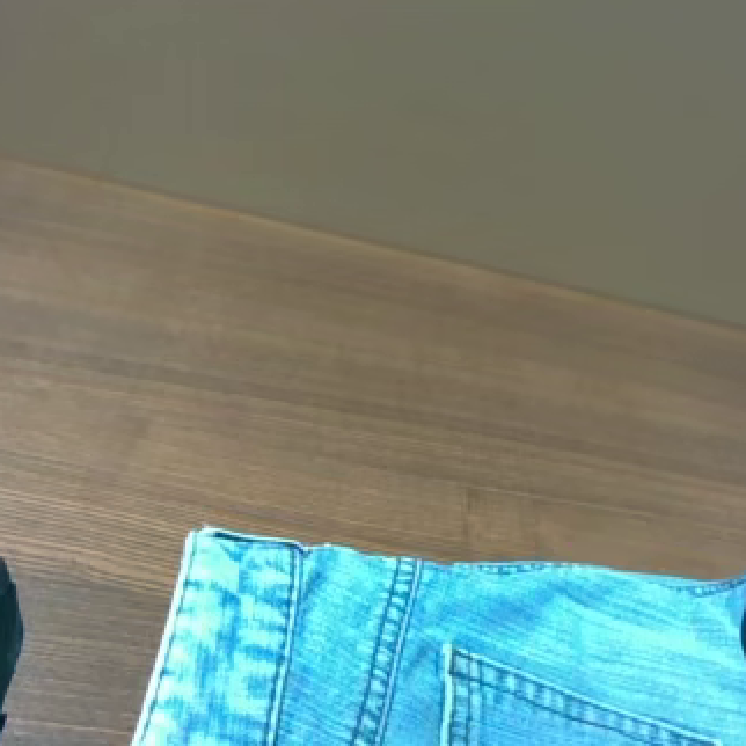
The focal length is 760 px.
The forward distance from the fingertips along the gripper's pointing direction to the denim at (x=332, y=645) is 0.133 m.
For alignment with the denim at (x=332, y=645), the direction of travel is left.
